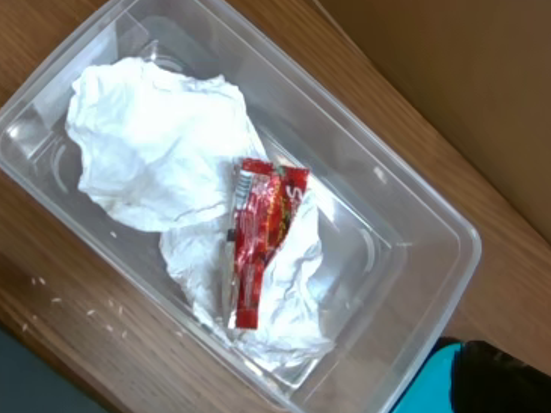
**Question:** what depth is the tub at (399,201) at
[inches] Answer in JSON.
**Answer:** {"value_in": 15.9}

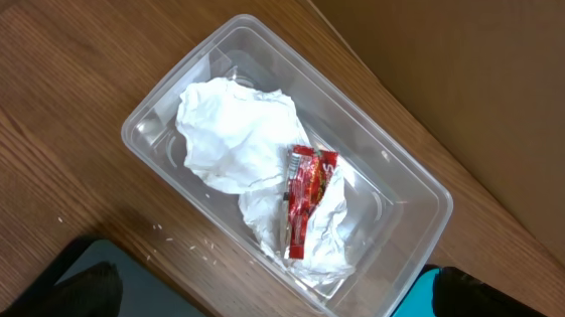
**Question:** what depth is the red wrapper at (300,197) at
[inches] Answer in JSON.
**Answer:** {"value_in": 15.2}

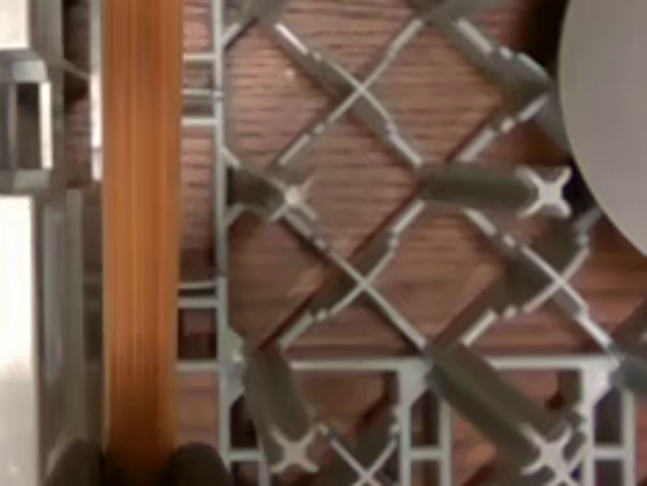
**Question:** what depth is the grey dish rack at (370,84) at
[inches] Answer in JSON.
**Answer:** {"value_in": 10.7}

